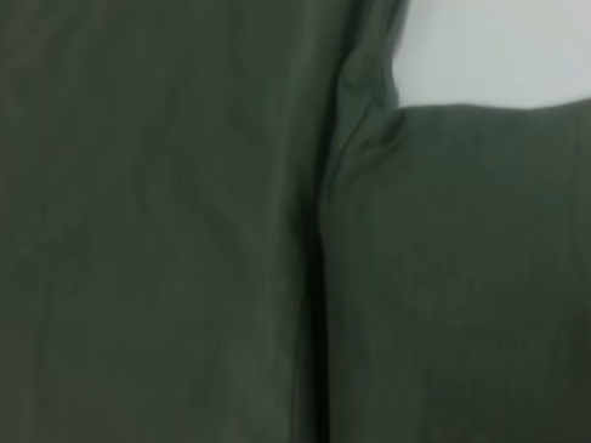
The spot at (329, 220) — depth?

Roughly 25.4 centimetres.

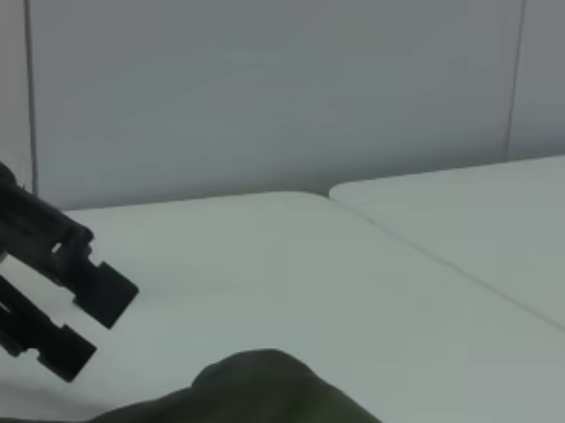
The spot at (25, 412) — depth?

Roughly 50.0 centimetres.

